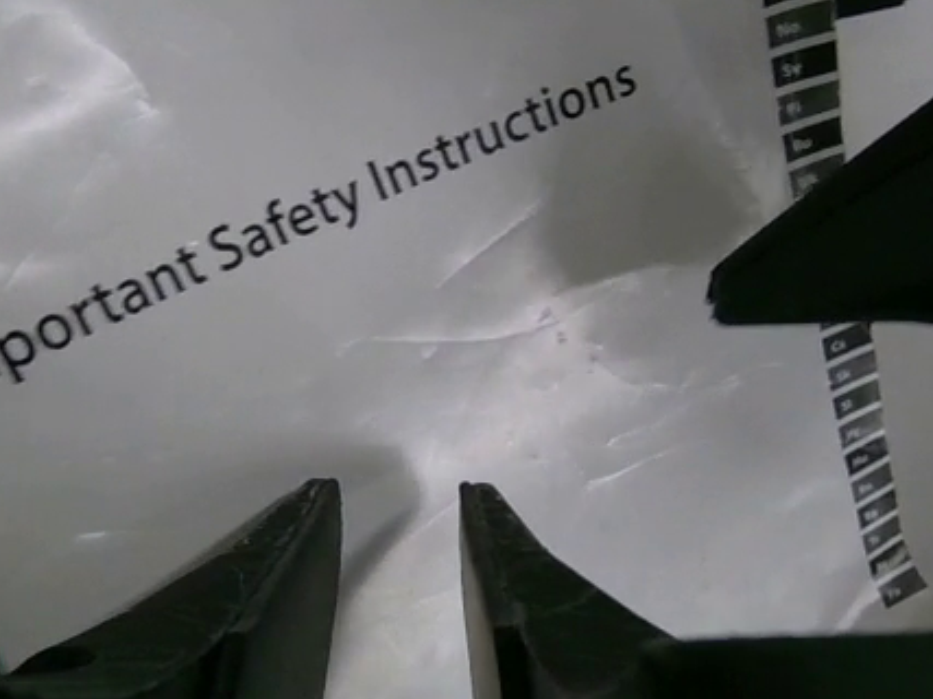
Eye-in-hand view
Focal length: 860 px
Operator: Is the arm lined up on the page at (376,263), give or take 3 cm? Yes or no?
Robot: yes
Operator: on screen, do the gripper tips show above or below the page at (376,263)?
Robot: below
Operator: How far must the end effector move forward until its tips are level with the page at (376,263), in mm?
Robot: 41
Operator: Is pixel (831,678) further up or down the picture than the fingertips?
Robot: down
